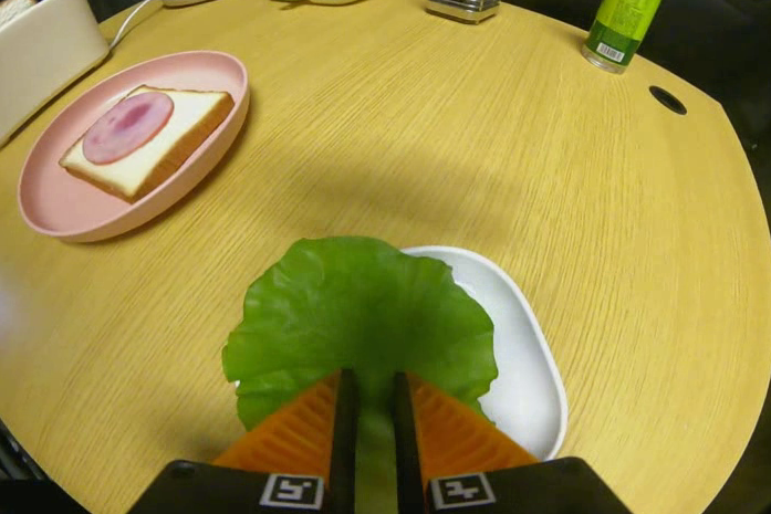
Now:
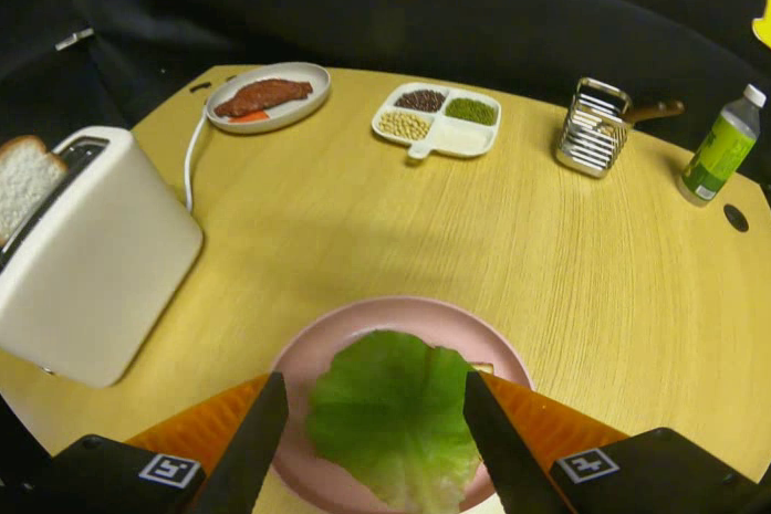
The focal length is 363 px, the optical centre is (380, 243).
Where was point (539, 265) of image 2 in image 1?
[341, 56]
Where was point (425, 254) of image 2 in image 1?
[242, 50]
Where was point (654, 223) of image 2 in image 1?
[520, 56]
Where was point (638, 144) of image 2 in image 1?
[546, 23]
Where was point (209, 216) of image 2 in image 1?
[122, 50]
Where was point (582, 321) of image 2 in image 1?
[360, 91]
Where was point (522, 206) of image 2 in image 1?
[359, 28]
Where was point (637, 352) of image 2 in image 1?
[428, 128]
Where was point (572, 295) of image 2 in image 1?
[362, 75]
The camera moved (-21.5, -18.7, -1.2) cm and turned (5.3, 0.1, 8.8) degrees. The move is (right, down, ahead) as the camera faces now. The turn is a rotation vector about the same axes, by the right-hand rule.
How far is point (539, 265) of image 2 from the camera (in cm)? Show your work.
In image 1: (341, 56)
Lens distortion: too large to triangulate
Depth by eye ≈ 32.2 cm
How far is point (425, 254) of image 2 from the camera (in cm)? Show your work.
In image 1: (242, 50)
Lens distortion: too large to triangulate
Depth by eye ≈ 33.5 cm
